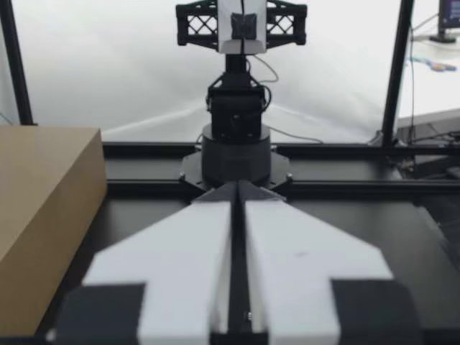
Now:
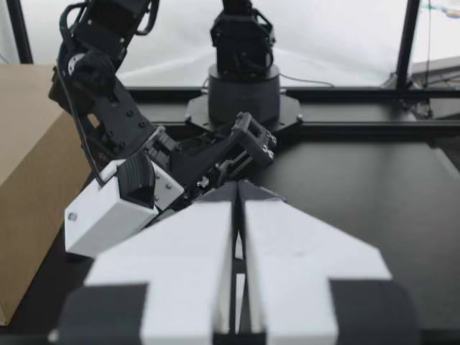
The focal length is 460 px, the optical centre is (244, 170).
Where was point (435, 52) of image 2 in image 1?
[419, 106]
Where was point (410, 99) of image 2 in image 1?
[395, 156]
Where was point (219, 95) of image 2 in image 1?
[213, 156]
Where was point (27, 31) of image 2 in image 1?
[28, 90]
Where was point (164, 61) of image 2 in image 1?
[159, 115]
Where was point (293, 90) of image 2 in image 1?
[284, 146]
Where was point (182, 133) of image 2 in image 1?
[175, 190]
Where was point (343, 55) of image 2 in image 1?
[332, 112]
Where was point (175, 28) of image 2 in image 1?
[170, 84]
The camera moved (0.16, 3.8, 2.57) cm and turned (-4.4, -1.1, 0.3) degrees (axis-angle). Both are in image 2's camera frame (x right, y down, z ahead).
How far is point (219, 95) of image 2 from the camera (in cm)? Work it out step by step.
Same point in image 1: (213, 156)
Lens distortion: small
Without the rotation = (213, 156) rotated by (4.4, 1.1, -0.3) degrees = (222, 121)
Disparity in y = 121 − 95 = 26 px
Pixels from centre = 121 − 170 = -49 px
Depth = (focal length × move down − pixels from centre × move ahead) / disparity = (460 × 3.8 − (-49) × 2.57) / 26 = (1748 − (-125.93)) / 26 = 1873.93 / 26 = 72.1 cm
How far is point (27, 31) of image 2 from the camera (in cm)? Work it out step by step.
Same point in image 1: (28, 90)
Lens distortion: small
Without the rotation = (28, 90) rotated by (4.4, 1.1, -0.3) degrees = (35, 55)
Disparity in y = 55 − 31 = 24 px
Pixels from centre = 55 − 170 = -115 px
Depth = (focal length × move down − pixels from centre × move ahead) / disparity = (460 × 3.8 − (-115) × 2.57) / 24 = (1748 − (-295.55)) / 24 = 2043.55 / 24 = 85.1 cm
